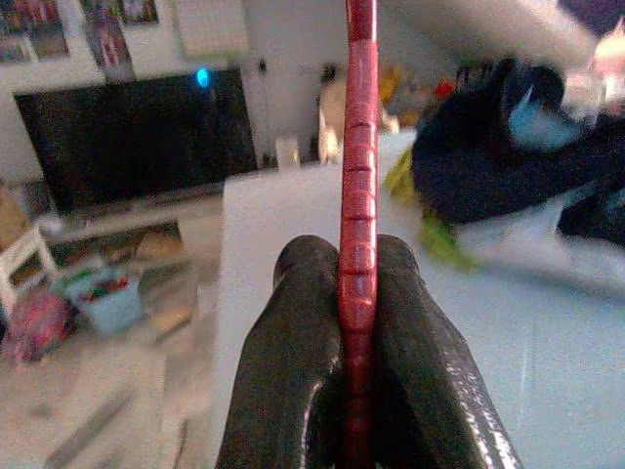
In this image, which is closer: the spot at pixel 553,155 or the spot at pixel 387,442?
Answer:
the spot at pixel 387,442
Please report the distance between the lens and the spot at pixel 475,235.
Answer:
341 millimeters
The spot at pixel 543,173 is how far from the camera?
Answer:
326 millimeters
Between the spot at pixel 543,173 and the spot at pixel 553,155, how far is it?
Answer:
28 millimeters
